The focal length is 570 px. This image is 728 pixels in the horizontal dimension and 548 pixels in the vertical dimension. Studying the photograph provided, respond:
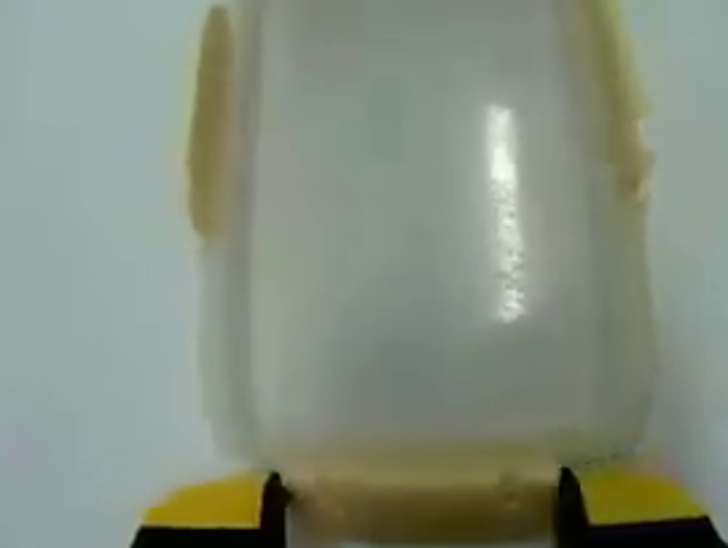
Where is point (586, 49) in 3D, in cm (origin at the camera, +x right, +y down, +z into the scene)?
(6.0, -6.0, 13.7)

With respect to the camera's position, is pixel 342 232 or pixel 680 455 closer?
pixel 680 455

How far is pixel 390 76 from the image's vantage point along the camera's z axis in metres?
0.149

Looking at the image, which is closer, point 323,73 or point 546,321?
point 546,321

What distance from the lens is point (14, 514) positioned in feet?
0.518

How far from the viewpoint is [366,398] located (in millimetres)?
137

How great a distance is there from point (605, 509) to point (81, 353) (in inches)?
5.79

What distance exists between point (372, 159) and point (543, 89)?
0.049 metres

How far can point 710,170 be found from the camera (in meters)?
0.125

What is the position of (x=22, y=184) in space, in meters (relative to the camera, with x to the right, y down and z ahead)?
(-0.124, -0.028, 0.178)

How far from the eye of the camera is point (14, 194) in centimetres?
17.9

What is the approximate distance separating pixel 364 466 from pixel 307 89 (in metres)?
0.101

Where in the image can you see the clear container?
(423, 167)

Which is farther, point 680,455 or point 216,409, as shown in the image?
point 216,409

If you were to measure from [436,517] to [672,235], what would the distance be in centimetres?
8.8

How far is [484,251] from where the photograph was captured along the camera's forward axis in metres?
0.136

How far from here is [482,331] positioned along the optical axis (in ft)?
0.436

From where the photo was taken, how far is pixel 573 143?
0.134 meters
